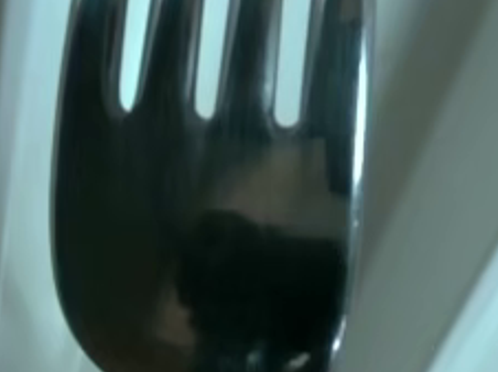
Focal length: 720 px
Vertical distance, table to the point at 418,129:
0.0 cm
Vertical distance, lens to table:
17.5 cm
